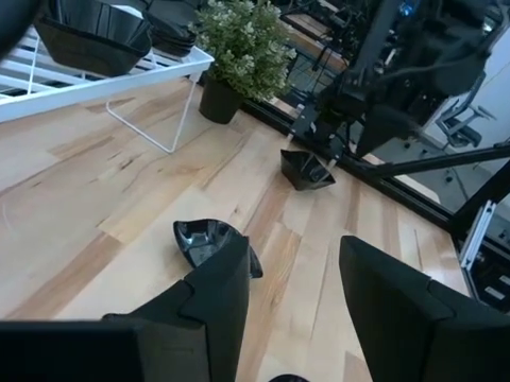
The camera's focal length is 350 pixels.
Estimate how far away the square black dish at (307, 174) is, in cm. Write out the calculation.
Physical span ≈ 8.7 cm
Edge pixels: (288, 150), (318, 188)
Apparent span = √((318 − 288)² + (188 − 150)²) = 48 px
Distance from the camera = focal length × physical span ÷ apparent span = 350 × 8.7 ÷ 48 = 63.4 cm
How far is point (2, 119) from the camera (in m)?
0.212
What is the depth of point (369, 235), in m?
0.594
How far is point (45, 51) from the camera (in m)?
0.289
